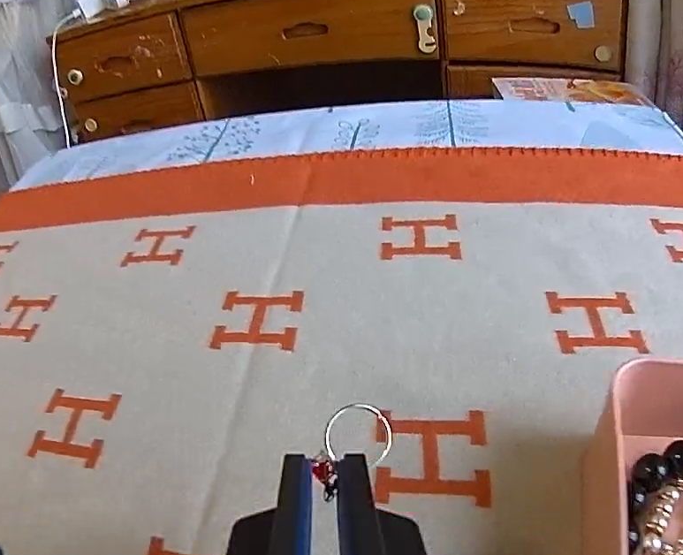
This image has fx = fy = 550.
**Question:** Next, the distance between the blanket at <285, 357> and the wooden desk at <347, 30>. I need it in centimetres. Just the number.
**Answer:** 83.2

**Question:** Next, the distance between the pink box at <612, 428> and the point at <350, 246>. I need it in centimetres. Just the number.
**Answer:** 19.8

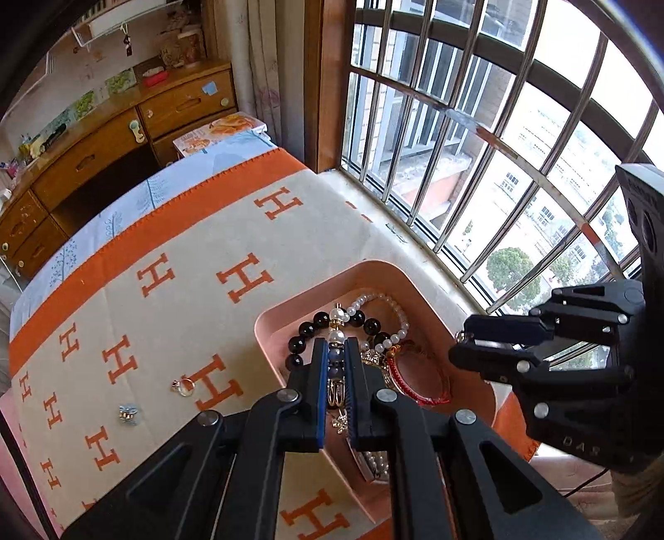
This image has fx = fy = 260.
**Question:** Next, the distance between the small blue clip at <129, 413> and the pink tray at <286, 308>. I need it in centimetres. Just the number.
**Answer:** 20.1

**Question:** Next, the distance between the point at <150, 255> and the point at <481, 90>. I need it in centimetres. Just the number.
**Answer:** 62.8

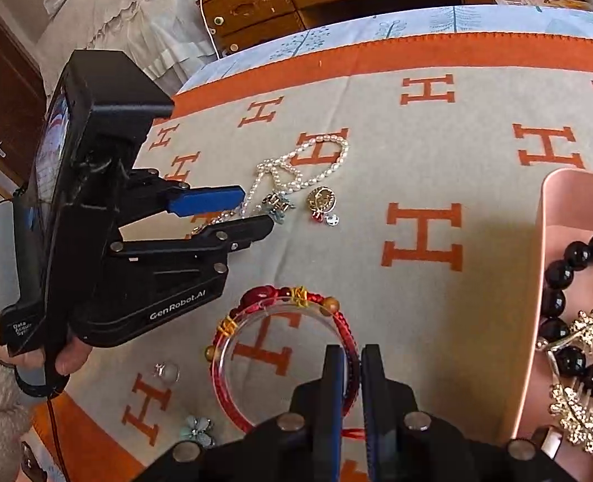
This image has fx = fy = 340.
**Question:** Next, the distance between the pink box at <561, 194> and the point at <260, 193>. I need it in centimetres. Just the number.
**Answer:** 21.0

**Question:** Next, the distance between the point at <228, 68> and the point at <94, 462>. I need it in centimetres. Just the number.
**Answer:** 53.9

